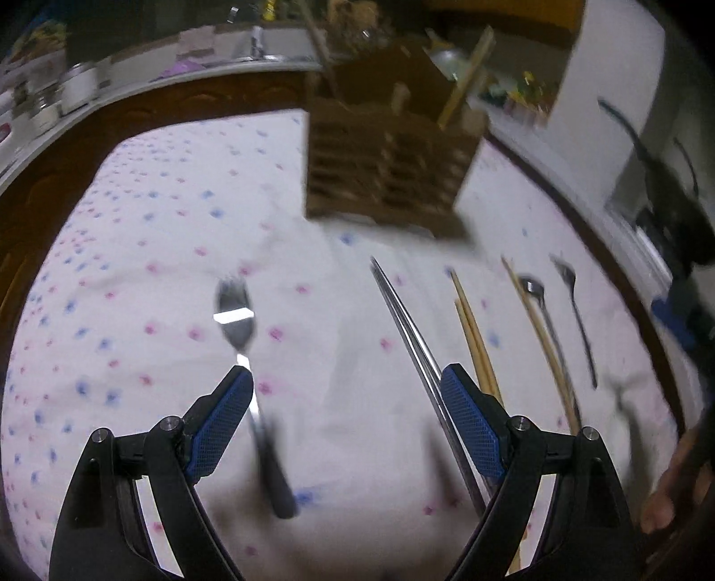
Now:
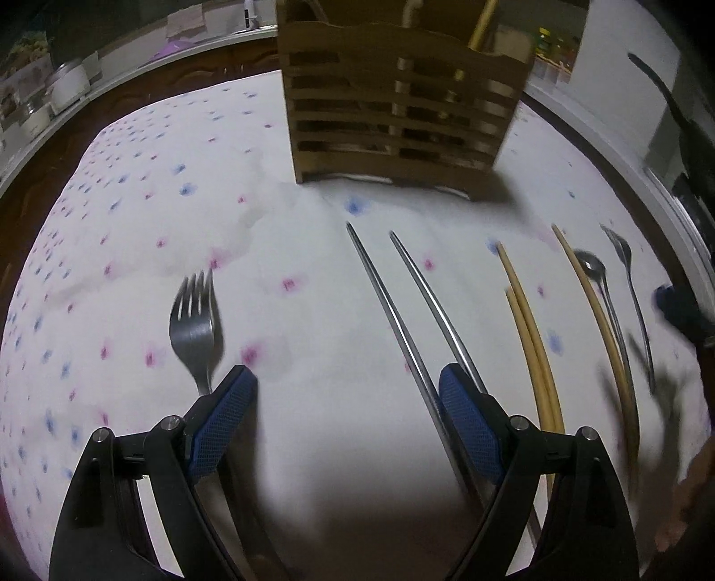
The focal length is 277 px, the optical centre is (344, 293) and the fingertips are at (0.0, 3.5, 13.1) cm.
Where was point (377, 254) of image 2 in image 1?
[363, 274]
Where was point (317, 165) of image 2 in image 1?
[320, 205]
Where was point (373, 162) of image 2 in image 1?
[362, 207]
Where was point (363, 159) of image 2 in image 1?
[355, 204]
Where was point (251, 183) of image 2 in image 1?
[269, 213]
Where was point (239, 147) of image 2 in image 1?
[258, 182]
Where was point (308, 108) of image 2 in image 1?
[320, 165]
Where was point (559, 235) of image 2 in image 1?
[506, 263]
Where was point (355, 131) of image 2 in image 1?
[352, 184]
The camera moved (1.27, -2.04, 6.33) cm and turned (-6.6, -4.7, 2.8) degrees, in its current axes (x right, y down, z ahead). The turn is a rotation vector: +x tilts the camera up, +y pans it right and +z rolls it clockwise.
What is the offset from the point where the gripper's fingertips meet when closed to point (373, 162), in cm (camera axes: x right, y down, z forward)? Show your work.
Same point in image 1: (362, 207)
Lens distortion: small
Corrected for the turn = (362, 207) rotated by (6.6, 4.7, -2.8) degrees = (381, 168)
Parallax in x = 381 − 373 = 8 px, too small to triangulate
Depth by eye ≈ 17.0 cm
Right of the camera ≈ 2.0 cm
Down from the camera ≈ -8.8 cm
From the fingertips = (right, down, depth) − fingertips = (2.0, -8.8, 17.0) − (0.0, 3.5, 13.1) = (2.0, -12.3, 3.9) cm
Would the fingertips close on that exact spot? no
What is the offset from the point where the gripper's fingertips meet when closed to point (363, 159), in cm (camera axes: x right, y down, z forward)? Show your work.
Same point in image 1: (355, 204)
Lens distortion: too large to triangulate
Depth by eye ≈ 16.8 cm
Right of the camera ≈ 1.3 cm
Down from the camera ≈ -8.9 cm
From the fingertips = (right, down, depth) − fingertips = (1.3, -8.9, 16.8) − (0.0, 3.5, 13.1) = (1.3, -12.4, 3.7) cm
Would the fingertips close on that exact spot? no
